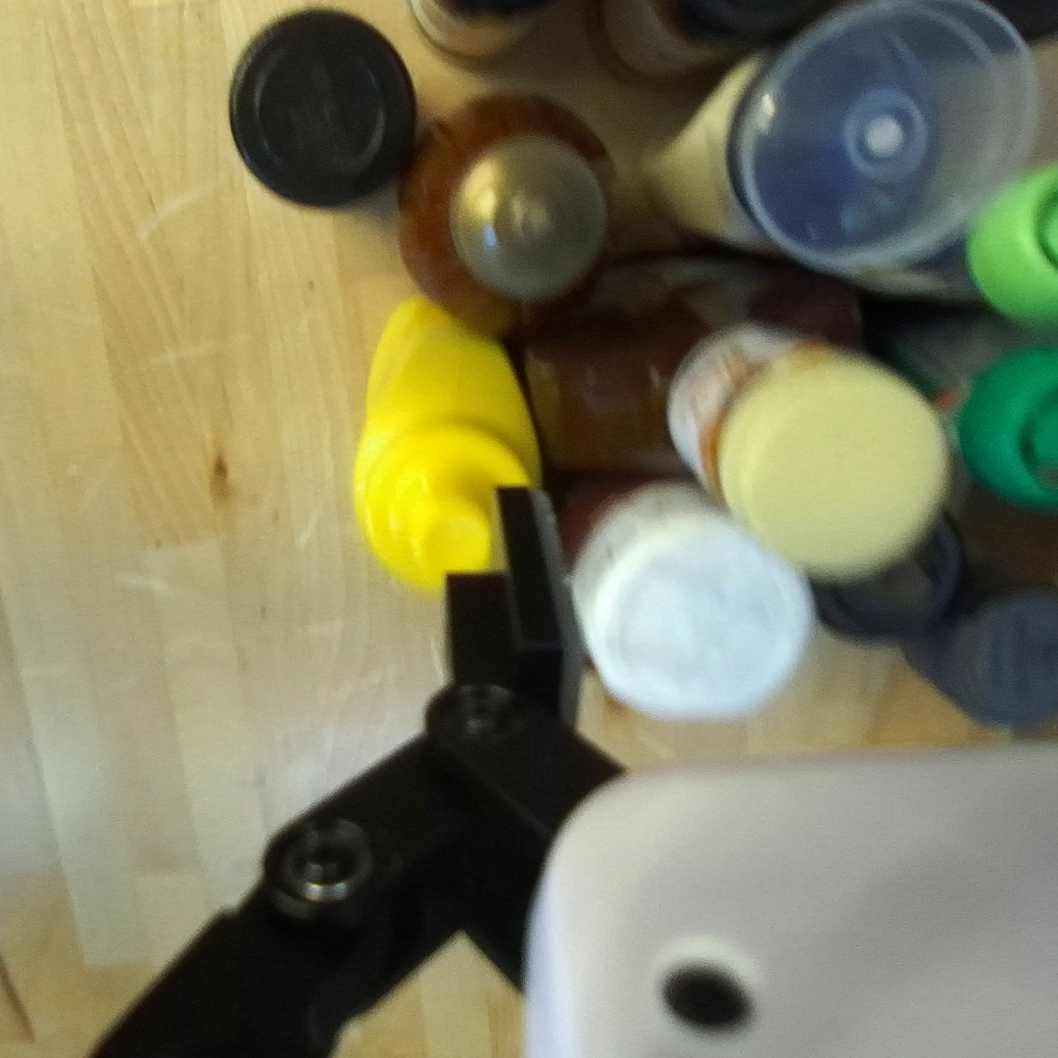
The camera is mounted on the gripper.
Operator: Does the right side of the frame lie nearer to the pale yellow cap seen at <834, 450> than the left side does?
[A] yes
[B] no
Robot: [A]
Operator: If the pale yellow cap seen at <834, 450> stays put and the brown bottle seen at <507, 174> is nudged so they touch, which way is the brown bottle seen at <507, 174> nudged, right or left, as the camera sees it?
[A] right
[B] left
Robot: [A]
